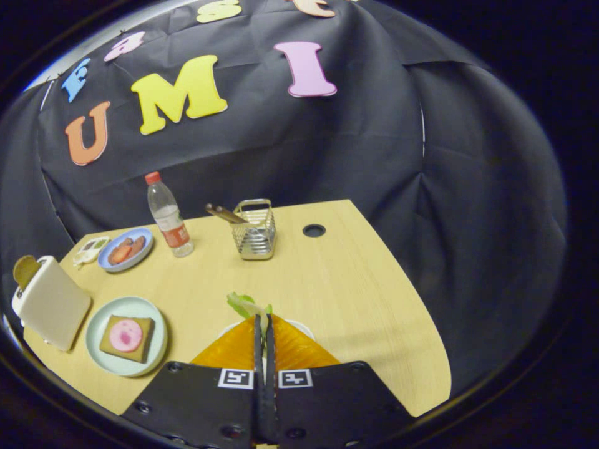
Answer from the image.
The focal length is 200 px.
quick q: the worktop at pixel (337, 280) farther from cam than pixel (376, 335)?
yep
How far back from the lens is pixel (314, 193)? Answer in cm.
It's 76.4 cm away.
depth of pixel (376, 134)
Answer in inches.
Maybe 24.8 in.
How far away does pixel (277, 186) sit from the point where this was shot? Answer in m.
0.727 m or so.
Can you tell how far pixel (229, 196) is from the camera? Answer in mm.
I'd estimate 717 mm.
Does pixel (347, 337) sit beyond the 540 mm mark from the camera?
nope
